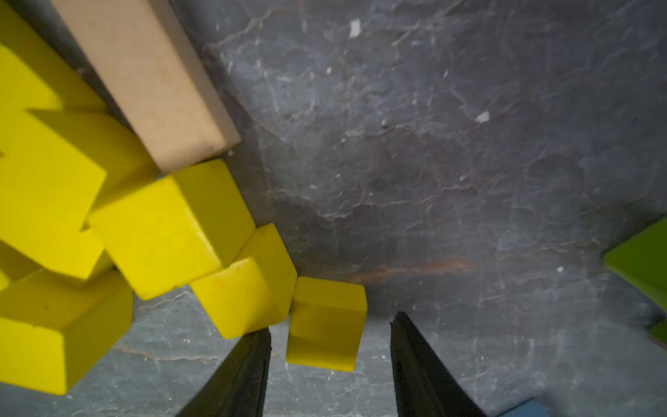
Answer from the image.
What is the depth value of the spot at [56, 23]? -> About 8 centimetres.
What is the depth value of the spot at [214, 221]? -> About 7 centimetres.
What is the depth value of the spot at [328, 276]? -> About 10 centimetres.
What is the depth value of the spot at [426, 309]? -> About 11 centimetres.
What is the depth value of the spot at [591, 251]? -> About 10 centimetres.
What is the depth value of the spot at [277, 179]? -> About 9 centimetres.
